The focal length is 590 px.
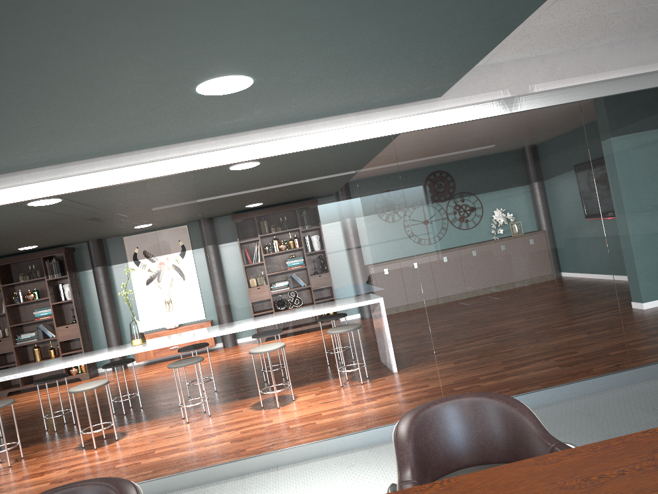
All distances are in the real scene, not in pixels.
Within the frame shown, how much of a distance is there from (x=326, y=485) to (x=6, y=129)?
2358mm

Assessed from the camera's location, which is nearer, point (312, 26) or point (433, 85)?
point (312, 26)

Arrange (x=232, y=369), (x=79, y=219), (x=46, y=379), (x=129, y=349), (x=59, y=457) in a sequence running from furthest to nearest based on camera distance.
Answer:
(x=79, y=219)
(x=46, y=379)
(x=129, y=349)
(x=59, y=457)
(x=232, y=369)

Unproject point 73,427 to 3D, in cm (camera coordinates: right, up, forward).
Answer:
(-250, -177, 573)

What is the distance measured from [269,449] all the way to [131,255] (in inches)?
248

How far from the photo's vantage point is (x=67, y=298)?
28.7 ft

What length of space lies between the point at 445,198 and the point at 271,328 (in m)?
1.37

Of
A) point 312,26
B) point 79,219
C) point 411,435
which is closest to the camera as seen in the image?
point 411,435

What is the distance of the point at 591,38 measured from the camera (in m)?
3.57

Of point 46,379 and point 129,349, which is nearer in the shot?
point 129,349

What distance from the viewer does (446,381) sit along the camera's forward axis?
3.73m

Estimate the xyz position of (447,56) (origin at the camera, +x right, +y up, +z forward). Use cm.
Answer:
(56, 89, 275)

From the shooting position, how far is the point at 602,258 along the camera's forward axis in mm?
3848

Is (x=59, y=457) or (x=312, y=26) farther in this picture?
(x=59, y=457)

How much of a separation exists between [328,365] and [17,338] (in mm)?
6806

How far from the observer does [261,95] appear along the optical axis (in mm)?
2786

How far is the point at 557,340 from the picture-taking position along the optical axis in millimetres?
3805

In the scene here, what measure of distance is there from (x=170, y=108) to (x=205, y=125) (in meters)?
0.45

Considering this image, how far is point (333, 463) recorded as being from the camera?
348 cm

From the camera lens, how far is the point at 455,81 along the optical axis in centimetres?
329

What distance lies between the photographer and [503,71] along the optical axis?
370cm

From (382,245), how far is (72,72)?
2.16 metres

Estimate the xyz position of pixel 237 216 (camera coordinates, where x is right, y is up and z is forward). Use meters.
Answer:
(-0.56, 0.18, 3.60)
